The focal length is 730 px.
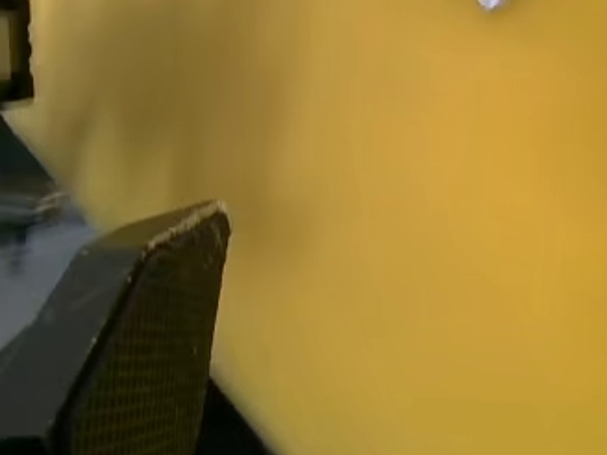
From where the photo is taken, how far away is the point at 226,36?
0.213 meters

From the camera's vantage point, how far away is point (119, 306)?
7.1 centimetres

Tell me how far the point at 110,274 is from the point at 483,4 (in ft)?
0.303

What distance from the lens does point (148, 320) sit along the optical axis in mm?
76

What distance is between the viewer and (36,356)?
6.8 centimetres

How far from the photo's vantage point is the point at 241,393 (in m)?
0.214

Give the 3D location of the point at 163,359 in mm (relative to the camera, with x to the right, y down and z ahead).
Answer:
(-14, 13, 80)

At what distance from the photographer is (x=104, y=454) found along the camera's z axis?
6.8cm

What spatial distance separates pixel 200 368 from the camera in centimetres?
9.3

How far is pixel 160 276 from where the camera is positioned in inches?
3.14

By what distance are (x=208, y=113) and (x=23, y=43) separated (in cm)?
6.1

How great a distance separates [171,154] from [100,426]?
183 millimetres

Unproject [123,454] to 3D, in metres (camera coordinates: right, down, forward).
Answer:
(-0.016, 0.020, 0.071)

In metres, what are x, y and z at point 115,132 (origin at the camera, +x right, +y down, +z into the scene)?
(-0.068, -0.036, 0.279)

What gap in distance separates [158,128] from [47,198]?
0.070 metres

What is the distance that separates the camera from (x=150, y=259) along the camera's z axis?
0.078m
